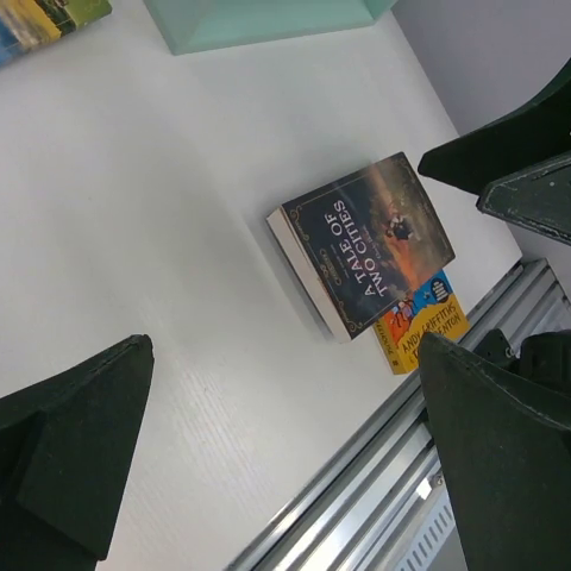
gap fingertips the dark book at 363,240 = 354mm
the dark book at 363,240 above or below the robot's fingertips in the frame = above
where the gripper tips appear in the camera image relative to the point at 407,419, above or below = above
